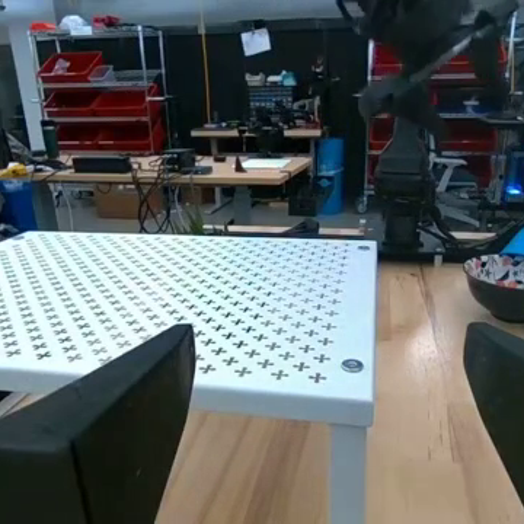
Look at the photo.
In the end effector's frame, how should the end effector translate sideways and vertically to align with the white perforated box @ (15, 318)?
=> Left 163 millimeters, then down 59 millimeters.
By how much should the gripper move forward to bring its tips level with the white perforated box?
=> 135 millimeters.
